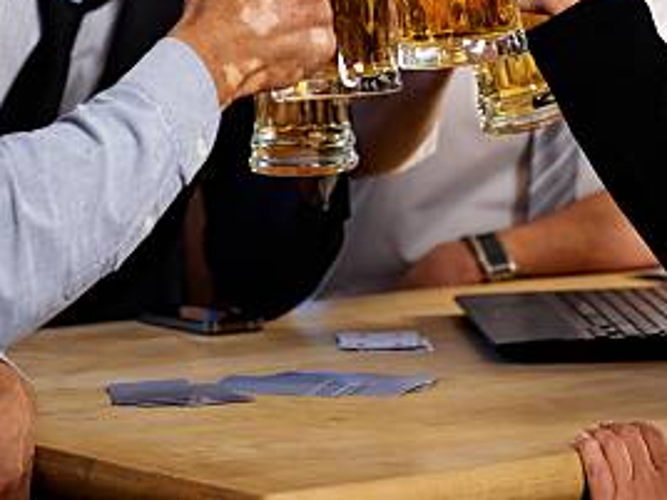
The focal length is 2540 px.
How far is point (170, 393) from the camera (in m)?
2.004
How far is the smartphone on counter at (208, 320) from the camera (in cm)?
231.1
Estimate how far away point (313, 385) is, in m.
2.037
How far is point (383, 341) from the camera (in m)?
2.225
